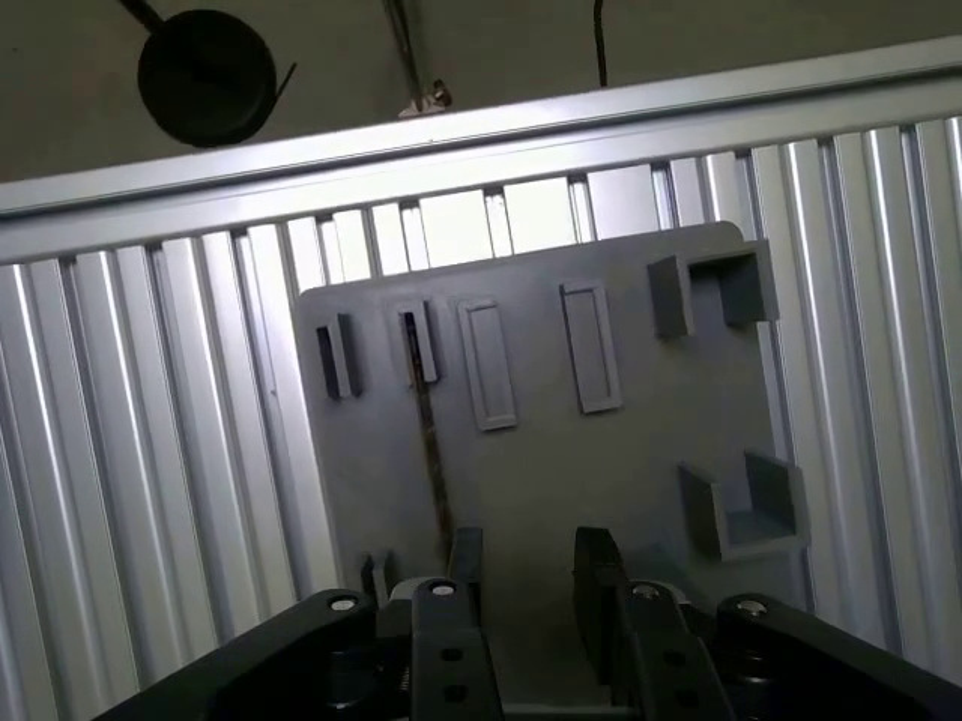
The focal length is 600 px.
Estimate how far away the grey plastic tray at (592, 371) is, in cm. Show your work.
Actual span ≈ 20.6 cm
Opposite edges: (333, 515), (771, 442)
Span in the image = √((771 − 333)² + (515 − 442)²) = 444 px
Distance from the camera = focal length × actual span ÷ span in the image = 600 × 20.6 ÷ 444 = 27.8 cm
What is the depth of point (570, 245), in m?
0.27
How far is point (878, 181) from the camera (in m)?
0.28
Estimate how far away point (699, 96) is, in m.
0.28
